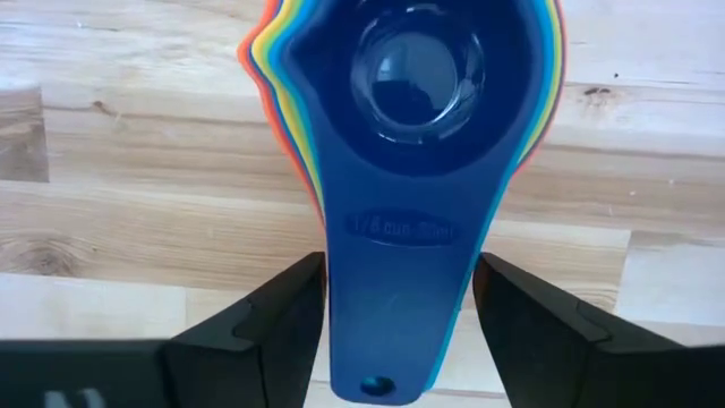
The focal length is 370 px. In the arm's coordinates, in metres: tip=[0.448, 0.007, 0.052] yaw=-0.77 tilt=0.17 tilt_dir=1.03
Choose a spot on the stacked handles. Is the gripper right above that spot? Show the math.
Stacked handles: at (395, 296)
Spot straight below the gripper: (403, 269)
Offset right in the picture ≈ -0.003 m
Offset up in the picture ≈ -0.001 m
Picture right, in the arm's axes = (cos(yaw), sin(yaw)) = (cos(-0.77), sin(-0.77)) = (0.718, -0.696)
Picture up, in the arm's axes = (-sin(yaw), cos(yaw)) = (0.696, 0.718)
Move = offset right · picture right + offset up · picture up = -0.003 · (0.718, -0.696) + (-0.001) · (0.696, 0.718) = (-0.003, 0.001) m
New position = tip + move = (0.448, 0.007) + (-0.003, 0.001) = (0.445, 0.008) m
Distance to move = √((-0.003)² + 0.001²) = 0.003 m
Lined up (within 0.02 m)? 0.003 < 0.02, so yes
